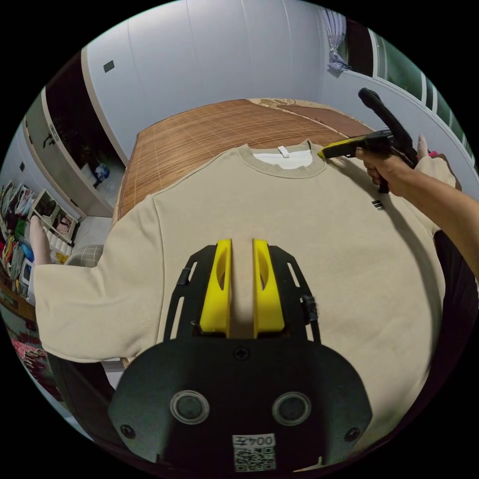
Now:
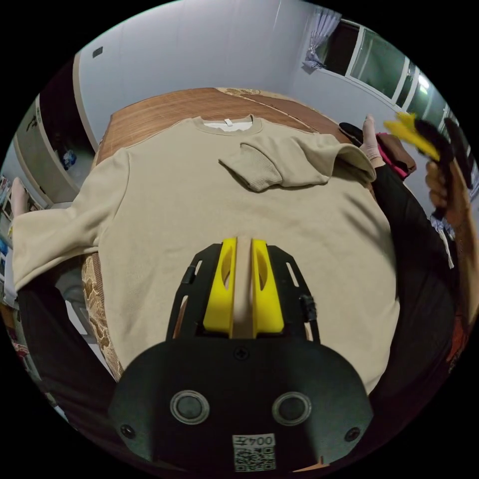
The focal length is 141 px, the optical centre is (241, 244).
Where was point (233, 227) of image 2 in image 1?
hidden
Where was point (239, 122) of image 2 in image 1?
[296, 151]
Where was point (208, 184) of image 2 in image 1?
hidden
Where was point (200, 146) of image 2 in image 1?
[259, 202]
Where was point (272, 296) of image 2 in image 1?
moved
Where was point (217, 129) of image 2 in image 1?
[274, 166]
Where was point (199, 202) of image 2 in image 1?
hidden
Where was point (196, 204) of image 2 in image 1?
hidden
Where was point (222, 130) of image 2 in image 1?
[280, 168]
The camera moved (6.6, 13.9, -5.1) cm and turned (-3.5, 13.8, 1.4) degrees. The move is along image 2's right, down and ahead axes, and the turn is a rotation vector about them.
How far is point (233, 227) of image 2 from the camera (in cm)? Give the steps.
In image 1: hidden, so can't triangulate
Estimated depth: about 19.3 cm
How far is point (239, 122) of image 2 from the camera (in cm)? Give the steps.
In image 1: (296, 151)
Lens distortion: too large to triangulate
Estimated depth: about 35.7 cm
